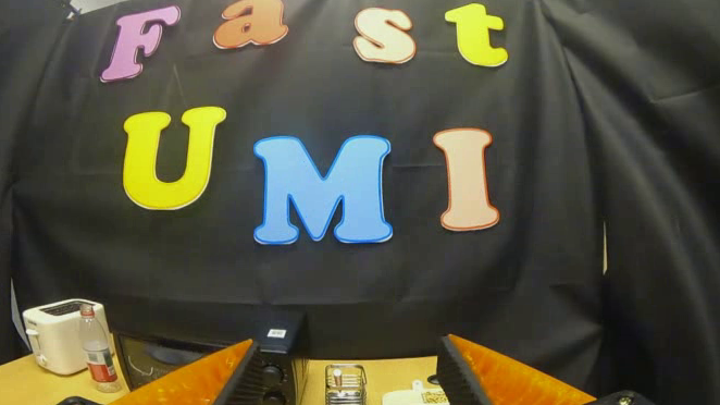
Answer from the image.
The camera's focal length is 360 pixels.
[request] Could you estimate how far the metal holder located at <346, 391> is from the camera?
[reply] Around 531 millimeters.
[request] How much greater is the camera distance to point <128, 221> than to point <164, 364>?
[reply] Around 365 millimeters.
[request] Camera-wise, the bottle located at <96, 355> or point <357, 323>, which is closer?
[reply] The bottle located at <96, 355>.
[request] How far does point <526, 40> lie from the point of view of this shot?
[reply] Around 928 millimeters.
